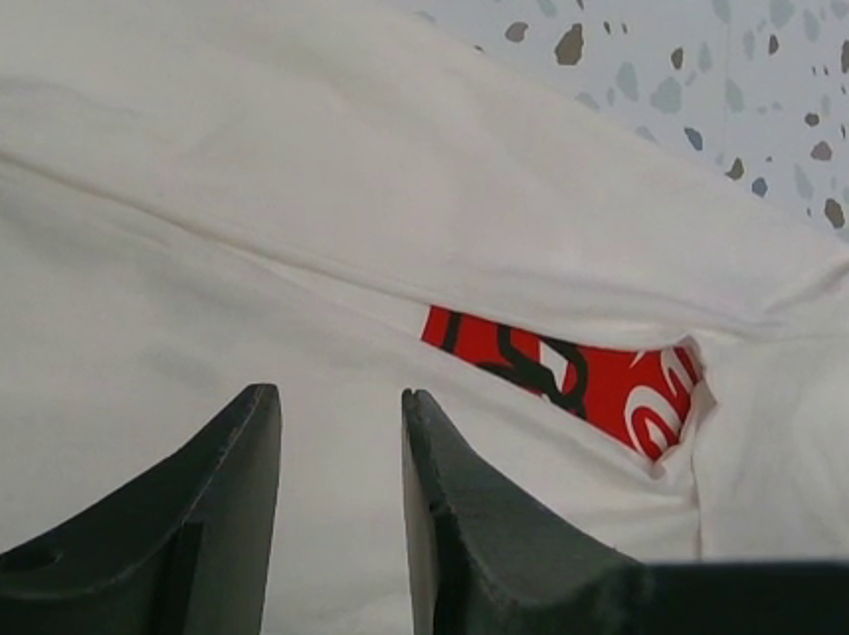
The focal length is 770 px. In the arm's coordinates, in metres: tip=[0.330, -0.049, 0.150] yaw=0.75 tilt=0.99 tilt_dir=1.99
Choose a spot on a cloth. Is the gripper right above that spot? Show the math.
Cloth: pixel (230, 188)
Where the gripper would land: (175, 367)
Gap right in the picture ≈ 0.018 m
Gap up in the picture ≈ 0.066 m
Picture right, in the arm's axes = (cos(yaw), sin(yaw)) = (cos(0.75), sin(0.75)) = (0.732, 0.682)
Picture up, in the arm's axes = (-sin(yaw), cos(yaw)) = (-0.682, 0.732)
Move = gap right × picture right + gap up × picture up = 0.018 × (0.732, 0.682) + 0.066 × (-0.682, 0.732) = (-0.032, 0.061) m
Target = tip + move = (0.330, -0.049) + (-0.032, 0.061) = (0.298, 0.012) m
Length of the move = √((-0.032)² + 0.061²) = 0.069 m
Lined up (within 0.02 m)? 0.069 ≥ 0.02, so no
